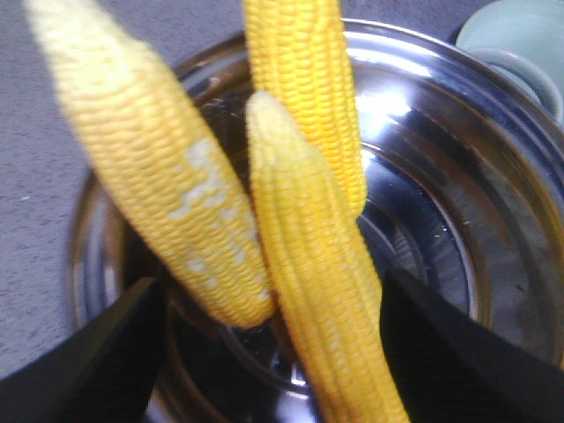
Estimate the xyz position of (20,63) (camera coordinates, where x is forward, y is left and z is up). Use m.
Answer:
(0.381, 0.215, 0.112)

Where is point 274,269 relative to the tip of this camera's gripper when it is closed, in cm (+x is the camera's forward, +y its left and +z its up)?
(5.8, -0.1, -0.1)

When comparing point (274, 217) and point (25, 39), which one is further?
point (25, 39)

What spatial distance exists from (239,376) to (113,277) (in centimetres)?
9.6

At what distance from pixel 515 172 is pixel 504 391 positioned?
179 millimetres

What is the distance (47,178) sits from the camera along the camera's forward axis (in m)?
0.336

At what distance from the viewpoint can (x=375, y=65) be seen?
0.790 ft

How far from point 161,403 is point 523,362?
16.0 cm

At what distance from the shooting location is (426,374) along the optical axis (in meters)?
0.093

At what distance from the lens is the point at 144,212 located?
0.157 metres

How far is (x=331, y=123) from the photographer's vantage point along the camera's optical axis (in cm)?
18.3

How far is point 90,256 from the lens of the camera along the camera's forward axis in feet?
0.603

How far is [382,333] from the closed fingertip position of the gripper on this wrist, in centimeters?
3.1

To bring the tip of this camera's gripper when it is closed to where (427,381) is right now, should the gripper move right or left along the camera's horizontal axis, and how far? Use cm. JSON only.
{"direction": "right", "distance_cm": 3.2}

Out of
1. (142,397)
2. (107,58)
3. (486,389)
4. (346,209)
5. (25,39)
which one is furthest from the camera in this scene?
(25,39)

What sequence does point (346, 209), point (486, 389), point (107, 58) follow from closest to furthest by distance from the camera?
point (486, 389), point (107, 58), point (346, 209)

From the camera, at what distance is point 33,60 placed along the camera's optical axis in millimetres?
385

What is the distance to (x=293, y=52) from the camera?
17.7cm

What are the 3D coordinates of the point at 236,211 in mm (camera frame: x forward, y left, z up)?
(167, 13, -7)

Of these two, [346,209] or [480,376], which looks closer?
[480,376]

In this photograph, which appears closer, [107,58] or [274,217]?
[107,58]

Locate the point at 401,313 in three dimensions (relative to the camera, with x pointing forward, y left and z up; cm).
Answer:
(10.5, -3.1, -2.8)

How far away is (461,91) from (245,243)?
0.141 meters

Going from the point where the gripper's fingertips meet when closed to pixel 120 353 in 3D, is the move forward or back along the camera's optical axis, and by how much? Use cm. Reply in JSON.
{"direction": "back", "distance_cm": 3.3}

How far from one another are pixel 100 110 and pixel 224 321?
112 millimetres

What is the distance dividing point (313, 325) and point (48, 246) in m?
0.222

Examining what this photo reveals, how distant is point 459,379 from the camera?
7.7 cm
